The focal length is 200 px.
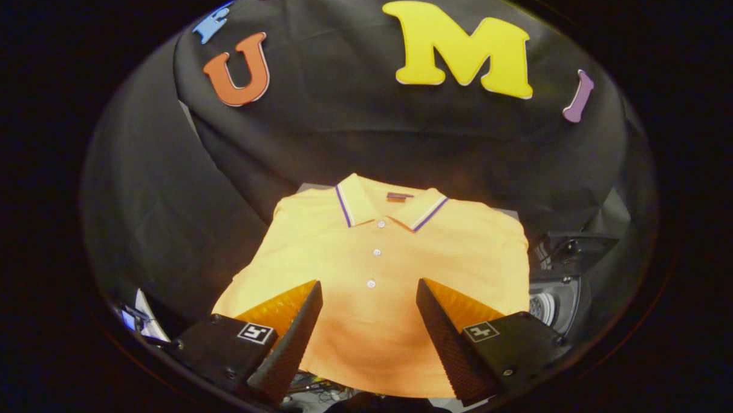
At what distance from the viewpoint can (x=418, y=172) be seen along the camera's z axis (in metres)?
0.64

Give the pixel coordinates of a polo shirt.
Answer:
(375, 277)

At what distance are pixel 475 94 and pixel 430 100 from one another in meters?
0.13

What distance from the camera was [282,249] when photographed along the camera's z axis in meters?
0.23

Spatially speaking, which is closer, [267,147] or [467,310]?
[467,310]

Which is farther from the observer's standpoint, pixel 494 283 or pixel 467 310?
pixel 494 283

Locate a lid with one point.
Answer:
[574, 250]

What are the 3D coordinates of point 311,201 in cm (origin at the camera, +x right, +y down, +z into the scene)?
(-8.3, -0.8, 28.4)

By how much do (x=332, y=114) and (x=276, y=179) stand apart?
0.46 meters

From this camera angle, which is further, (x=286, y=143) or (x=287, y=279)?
(x=286, y=143)

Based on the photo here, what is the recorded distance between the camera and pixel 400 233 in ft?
0.75

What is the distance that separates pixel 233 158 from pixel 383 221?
0.85m

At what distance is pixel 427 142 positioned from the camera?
0.53 meters

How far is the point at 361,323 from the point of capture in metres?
0.16

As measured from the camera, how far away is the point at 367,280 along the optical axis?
190 mm

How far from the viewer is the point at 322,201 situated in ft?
0.93

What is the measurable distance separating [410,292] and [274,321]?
13.8cm

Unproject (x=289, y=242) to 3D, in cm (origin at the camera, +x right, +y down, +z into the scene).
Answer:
(-9.8, 5.3, 23.3)

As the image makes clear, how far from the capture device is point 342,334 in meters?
0.15
